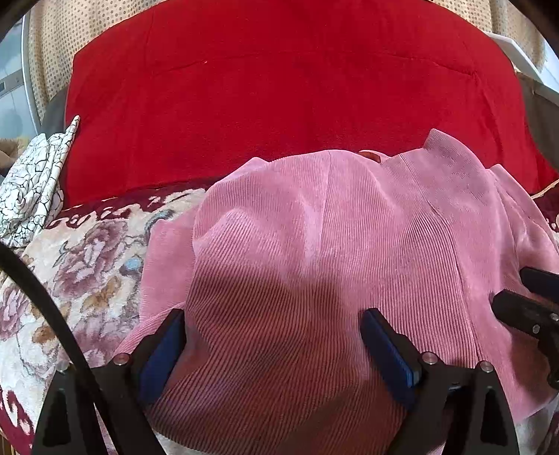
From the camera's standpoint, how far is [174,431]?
0.06 metres

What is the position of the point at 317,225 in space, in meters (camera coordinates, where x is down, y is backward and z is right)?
(-0.002, -0.143, 0.024)

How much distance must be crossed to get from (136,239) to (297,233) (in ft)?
0.61

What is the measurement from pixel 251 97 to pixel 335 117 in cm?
14.3

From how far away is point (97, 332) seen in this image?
12.8 cm

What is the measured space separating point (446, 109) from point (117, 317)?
22.46 inches

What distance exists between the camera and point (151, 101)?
0.35 m

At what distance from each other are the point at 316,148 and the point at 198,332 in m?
0.32

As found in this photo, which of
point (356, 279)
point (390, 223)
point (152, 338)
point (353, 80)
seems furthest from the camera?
point (353, 80)

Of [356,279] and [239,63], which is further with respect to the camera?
[239,63]

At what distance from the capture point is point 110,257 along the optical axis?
8.00 inches

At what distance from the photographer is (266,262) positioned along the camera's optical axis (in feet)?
0.39

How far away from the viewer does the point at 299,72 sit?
33.2 centimetres

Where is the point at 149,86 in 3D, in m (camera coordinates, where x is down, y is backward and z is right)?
(-0.295, -0.344, -0.257)

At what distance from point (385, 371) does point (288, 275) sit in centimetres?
6.8

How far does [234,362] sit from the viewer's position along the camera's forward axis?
8.2 cm

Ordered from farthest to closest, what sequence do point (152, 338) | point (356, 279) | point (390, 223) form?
point (390, 223) → point (356, 279) → point (152, 338)

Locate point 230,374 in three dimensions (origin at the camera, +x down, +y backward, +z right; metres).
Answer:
(0.060, -0.079, -0.020)

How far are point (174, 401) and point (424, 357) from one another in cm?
10.0

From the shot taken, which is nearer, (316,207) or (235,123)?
(316,207)

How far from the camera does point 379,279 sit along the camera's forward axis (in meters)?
0.12

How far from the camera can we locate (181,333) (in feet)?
0.29
